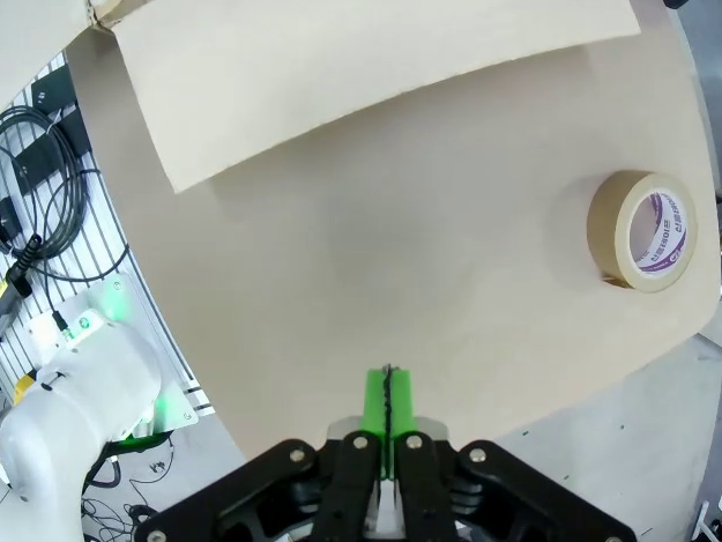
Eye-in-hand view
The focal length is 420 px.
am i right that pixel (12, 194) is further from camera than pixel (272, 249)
yes
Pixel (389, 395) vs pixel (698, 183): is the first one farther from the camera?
no
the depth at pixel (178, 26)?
204 mm
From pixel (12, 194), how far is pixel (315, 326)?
522 mm
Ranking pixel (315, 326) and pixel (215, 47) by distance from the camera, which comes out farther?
pixel (315, 326)
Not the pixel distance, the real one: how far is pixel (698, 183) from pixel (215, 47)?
474 mm
